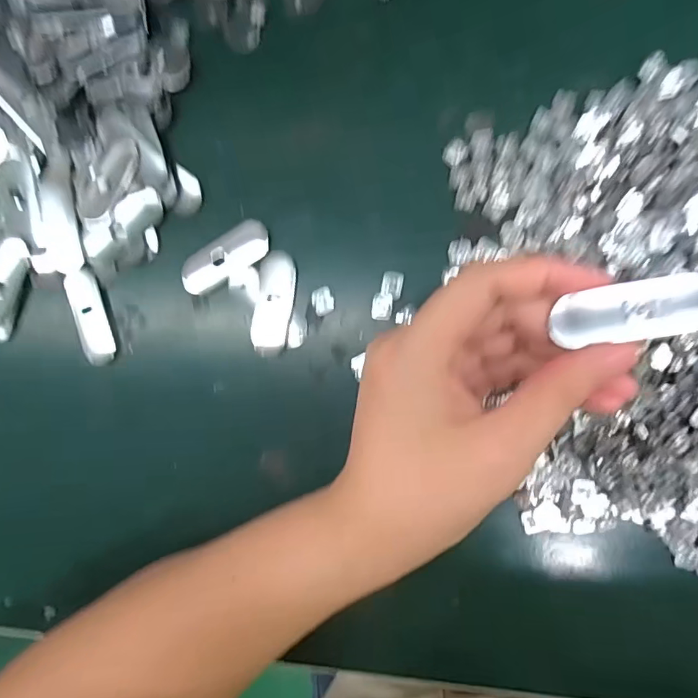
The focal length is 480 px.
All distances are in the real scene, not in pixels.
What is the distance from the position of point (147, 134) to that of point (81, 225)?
0.199 ft

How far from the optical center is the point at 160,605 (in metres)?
0.214

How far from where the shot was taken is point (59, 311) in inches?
10.56

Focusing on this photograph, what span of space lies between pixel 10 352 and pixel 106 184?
0.110m

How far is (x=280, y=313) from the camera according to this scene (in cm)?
25.2

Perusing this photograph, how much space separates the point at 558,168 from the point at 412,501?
0.572ft

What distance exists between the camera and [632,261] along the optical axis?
0.225 m

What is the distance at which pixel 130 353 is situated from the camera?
267mm

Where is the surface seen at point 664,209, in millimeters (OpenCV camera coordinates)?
(145, -64, 222)

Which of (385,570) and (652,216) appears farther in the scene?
(652,216)

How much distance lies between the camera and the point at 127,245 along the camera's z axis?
0.263m

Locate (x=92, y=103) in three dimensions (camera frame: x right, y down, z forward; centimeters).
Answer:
(-13.9, -13.3, 26.2)

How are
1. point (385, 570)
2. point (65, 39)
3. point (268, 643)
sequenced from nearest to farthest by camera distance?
1. point (385, 570)
2. point (268, 643)
3. point (65, 39)

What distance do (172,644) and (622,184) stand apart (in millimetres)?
285

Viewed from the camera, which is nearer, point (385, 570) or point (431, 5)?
point (385, 570)

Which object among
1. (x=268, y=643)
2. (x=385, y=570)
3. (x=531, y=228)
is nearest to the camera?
(x=385, y=570)

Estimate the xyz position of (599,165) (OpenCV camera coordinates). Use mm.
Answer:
(117, -86, 226)

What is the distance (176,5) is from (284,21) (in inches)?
2.33

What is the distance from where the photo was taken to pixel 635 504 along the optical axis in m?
0.225

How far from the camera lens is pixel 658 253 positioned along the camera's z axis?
222 millimetres

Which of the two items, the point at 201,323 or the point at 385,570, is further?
the point at 201,323

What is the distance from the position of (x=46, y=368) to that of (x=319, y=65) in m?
0.222

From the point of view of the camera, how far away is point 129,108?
0.260 metres
